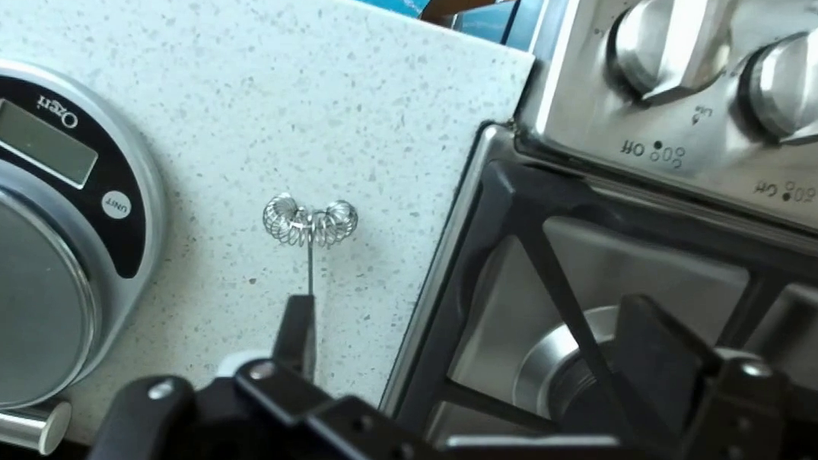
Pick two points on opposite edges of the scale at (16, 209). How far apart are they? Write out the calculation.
Physical size ≈ 19.1 cm
Edges: (15, 62), (15, 407)
Size in the image = 407 − 62 = 345 px
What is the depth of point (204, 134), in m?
0.30
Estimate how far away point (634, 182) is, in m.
0.27
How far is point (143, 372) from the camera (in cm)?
36.0
